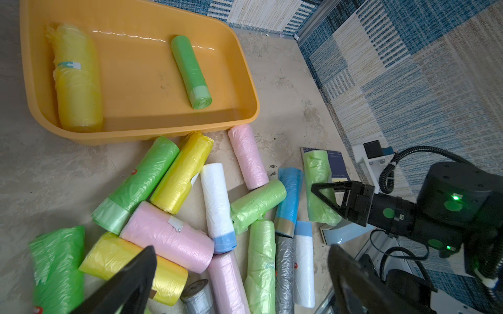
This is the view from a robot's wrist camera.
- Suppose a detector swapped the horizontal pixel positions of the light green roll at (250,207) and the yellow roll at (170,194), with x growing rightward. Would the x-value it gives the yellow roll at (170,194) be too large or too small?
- Too large.
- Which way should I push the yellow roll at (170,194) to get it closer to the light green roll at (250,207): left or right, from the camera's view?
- Right.
